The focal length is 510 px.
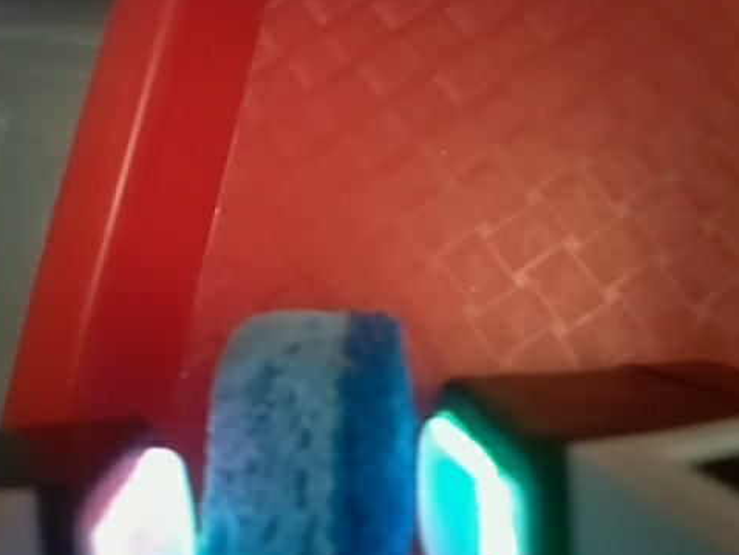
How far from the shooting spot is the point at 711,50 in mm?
77

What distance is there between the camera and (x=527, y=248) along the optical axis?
0.248 feet

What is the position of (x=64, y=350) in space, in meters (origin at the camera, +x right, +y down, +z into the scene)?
(-0.038, 0.009, 0.059)

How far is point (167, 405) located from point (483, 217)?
0.181 feet

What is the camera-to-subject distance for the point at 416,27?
0.264 ft

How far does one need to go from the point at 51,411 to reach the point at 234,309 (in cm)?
2.9

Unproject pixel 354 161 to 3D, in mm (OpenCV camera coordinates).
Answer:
(-2, -18, 79)

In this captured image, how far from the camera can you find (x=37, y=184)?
148mm

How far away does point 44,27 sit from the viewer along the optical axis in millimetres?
148

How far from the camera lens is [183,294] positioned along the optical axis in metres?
0.07

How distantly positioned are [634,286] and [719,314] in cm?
1.2

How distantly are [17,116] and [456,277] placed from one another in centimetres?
15.6

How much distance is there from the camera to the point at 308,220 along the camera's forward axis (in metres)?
0.08

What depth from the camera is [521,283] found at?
7.5cm

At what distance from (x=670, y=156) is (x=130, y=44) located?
0.254 feet

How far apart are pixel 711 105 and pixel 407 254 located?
50 mm

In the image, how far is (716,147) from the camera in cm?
7.6

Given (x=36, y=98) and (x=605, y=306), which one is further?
(x=36, y=98)

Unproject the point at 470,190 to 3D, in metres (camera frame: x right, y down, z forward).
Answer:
(0.015, -0.013, 0.077)

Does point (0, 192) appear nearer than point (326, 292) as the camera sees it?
No
